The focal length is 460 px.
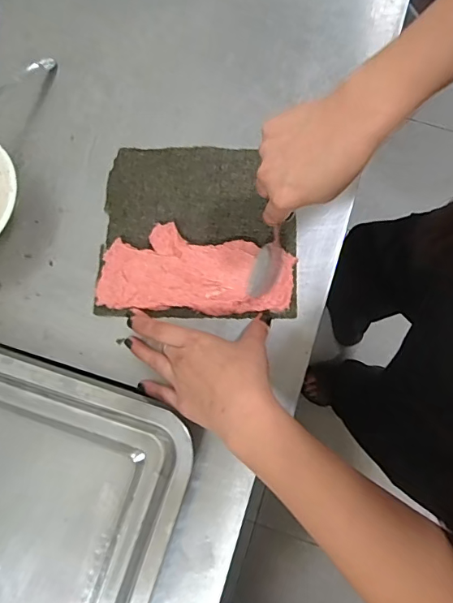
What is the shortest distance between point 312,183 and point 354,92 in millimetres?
67

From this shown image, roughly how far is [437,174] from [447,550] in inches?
50.19

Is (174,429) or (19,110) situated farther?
(19,110)

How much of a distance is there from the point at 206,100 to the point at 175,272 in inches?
7.92

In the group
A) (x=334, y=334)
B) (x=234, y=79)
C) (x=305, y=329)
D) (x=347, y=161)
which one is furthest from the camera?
(x=334, y=334)

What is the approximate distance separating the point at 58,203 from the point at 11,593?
35.4 cm

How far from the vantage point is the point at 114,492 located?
1.426 feet

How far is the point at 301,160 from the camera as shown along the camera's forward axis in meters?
0.32

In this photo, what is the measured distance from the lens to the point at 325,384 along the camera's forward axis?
45.81 inches

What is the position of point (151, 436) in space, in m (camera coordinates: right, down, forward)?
(-0.067, 0.121, 0.442)

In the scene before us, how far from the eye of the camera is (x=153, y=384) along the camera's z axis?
0.44 meters

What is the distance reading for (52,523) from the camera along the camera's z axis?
43.6 cm

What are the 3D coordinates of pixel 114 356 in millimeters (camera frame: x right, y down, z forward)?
(-105, 51, 454)

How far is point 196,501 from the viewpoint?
0.43 m

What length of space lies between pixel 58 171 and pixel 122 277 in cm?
14.5

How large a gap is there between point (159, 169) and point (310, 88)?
190 millimetres

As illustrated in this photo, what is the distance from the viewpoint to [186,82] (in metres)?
0.50

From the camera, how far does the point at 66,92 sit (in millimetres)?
514

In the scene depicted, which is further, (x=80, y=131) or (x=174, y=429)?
(x=80, y=131)

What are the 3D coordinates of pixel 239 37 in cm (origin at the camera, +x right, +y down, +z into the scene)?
(1.5, -30.3, 50.5)

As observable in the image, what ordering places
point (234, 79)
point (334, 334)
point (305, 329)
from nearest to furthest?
point (305, 329), point (234, 79), point (334, 334)

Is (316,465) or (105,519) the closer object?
(316,465)

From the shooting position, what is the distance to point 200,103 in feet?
1.63
